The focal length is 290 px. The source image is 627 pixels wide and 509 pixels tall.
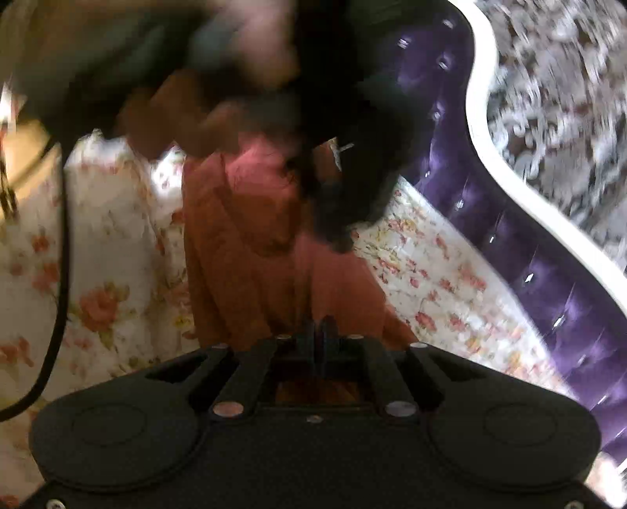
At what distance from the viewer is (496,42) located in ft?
1.518

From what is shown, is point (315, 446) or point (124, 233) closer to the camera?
point (315, 446)

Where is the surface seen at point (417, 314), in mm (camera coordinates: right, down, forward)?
(97, 55, 264)

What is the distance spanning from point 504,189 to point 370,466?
0.600m

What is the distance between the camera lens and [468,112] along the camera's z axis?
1.741 feet

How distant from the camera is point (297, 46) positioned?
8.8cm

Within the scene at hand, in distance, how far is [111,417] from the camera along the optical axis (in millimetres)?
43

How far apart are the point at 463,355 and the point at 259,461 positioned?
27.0 cm

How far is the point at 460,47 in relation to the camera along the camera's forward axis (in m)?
0.490

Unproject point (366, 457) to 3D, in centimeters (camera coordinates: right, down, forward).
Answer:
(0.9, 3.5, 4.2)

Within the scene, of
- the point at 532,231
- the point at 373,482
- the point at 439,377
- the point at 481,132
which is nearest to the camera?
the point at 373,482

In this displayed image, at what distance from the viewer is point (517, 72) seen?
44.7 cm

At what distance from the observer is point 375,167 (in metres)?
0.127

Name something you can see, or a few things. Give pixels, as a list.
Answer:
- black cable (64, 274)
- pants (255, 255)

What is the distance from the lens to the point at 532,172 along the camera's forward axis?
1.701 ft

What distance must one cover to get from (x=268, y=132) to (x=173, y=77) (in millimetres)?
52

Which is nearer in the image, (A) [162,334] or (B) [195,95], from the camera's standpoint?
(B) [195,95]

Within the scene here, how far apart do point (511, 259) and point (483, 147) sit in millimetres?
249
